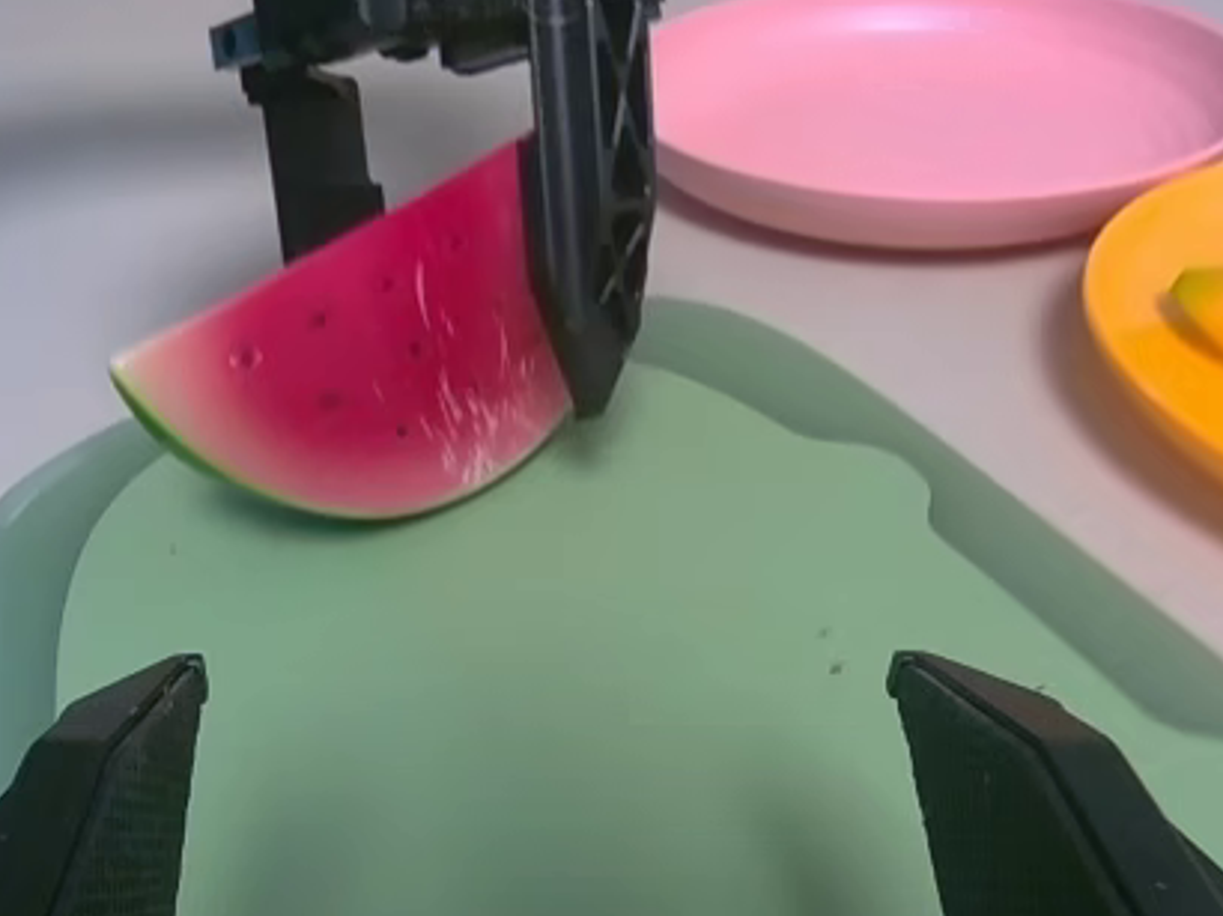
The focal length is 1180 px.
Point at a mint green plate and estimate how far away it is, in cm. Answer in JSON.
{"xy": [559, 878], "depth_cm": 19.4}
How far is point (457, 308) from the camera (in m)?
0.26
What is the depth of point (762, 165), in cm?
37.3
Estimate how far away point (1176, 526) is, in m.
0.24
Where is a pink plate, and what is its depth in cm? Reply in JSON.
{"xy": [857, 111], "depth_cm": 39.3}
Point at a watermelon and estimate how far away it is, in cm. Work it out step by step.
Pixel: (380, 380)
Endpoints: (310, 256), (444, 505)
Span in pixels = √((444 − 310)² + (505 − 256)²) = 283 px
Actual span ≈ 6.0 cm
Distance = focal length × actual span / span in pixels = 1180 × 6.0 / 283 = 25.0 cm
